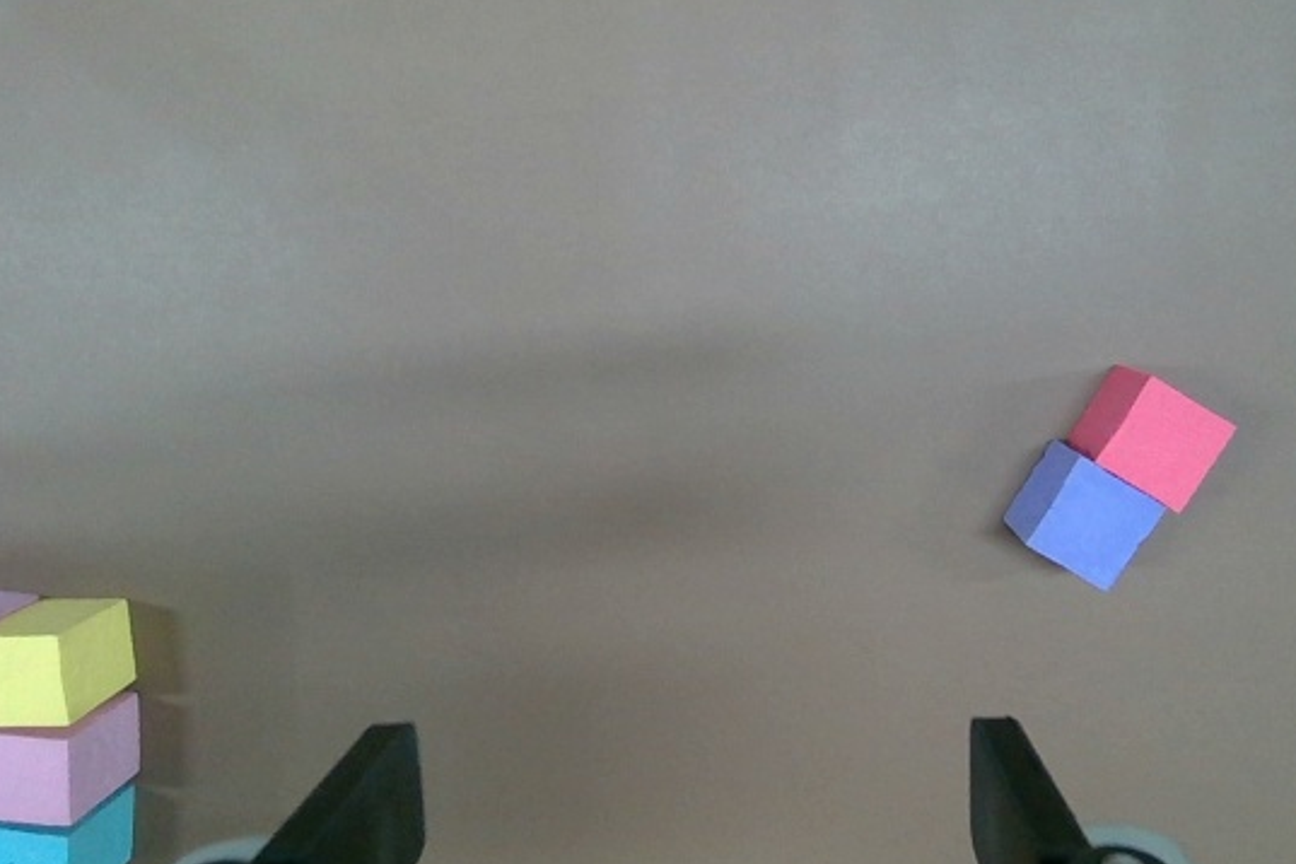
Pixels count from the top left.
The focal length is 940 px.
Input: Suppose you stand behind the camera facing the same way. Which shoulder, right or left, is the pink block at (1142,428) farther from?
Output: Left.
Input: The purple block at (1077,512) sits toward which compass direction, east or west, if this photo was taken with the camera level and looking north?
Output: East.
